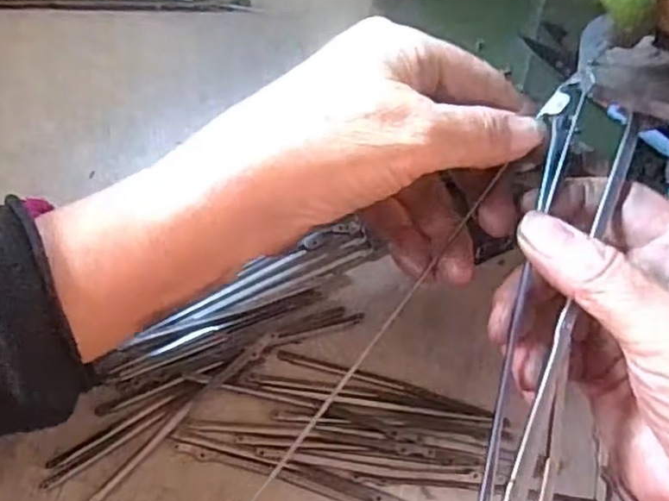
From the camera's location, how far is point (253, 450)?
252 mm

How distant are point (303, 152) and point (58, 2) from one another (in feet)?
0.662

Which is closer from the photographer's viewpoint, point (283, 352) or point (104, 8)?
point (283, 352)

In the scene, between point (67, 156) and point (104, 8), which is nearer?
point (67, 156)

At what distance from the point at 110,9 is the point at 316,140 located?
186 millimetres

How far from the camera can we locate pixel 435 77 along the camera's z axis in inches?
9.18

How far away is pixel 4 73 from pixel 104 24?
5.3 centimetres

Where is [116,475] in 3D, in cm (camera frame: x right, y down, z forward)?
(-8.3, 8.6, 23.9)

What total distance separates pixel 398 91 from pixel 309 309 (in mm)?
106

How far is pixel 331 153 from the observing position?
0.638 ft

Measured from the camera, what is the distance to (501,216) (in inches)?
9.70

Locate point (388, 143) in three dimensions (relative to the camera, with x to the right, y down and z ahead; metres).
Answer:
(0.014, -0.031, 0.203)

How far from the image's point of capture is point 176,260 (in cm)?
19.1

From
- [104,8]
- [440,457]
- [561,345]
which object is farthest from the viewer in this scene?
[104,8]

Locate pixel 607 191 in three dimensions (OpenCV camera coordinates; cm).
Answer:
(9.2, -1.9, 24.8)

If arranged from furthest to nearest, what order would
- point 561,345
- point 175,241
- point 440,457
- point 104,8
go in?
1. point 104,8
2. point 440,457
3. point 561,345
4. point 175,241

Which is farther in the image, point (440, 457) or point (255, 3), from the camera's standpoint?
point (255, 3)

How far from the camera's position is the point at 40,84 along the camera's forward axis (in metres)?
0.300

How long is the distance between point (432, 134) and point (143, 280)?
0.098 metres

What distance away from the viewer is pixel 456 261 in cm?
23.5

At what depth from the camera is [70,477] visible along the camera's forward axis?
23.5 centimetres

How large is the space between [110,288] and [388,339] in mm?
136

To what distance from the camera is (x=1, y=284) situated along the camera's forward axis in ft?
0.573
